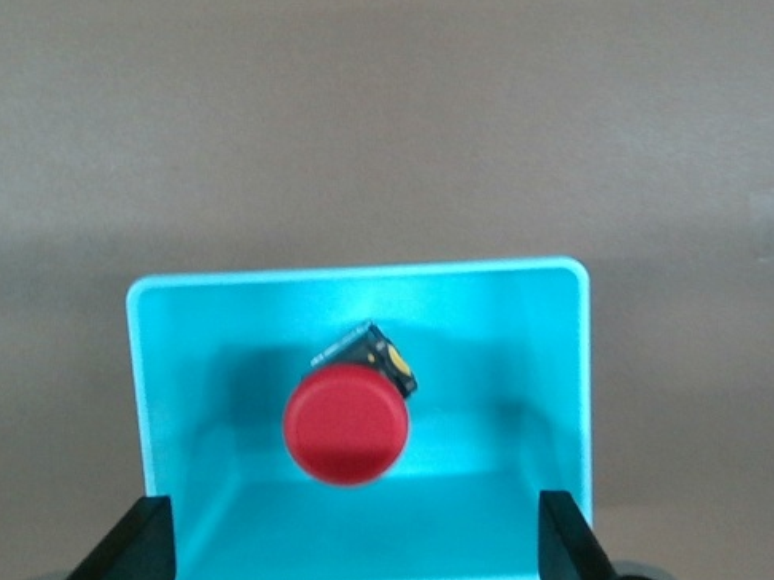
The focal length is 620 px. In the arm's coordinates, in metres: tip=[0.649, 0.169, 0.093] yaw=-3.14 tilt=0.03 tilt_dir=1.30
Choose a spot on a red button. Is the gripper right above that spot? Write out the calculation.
Red button: pixel (346, 418)
Going straight down, the gripper lands at: (365, 466)
Offset right in the picture ≈ -0.005 m
Offset up in the picture ≈ 0.016 m
Picture right, in the arm's axes = (cos(yaw), sin(yaw)) = (cos(-3.14), sin(-3.14)) = (-1.000, -0.002)
Picture up, in the arm's axes = (-sin(yaw), cos(yaw)) = (0.002, -1.000)
Move = offset right × picture right + offset up × picture up = -0.005 × (-1.000, -0.002) + 0.016 × (0.002, -1.000) = (0.005, -0.016) m
New position = tip + move = (0.649, 0.169) + (0.005, -0.016) = (0.654, 0.153) m
Distance to move = √(0.005² + (-0.016)²) = 0.017 m
Lined up (within 0.02 m)? 0.017 < 0.02, so yes
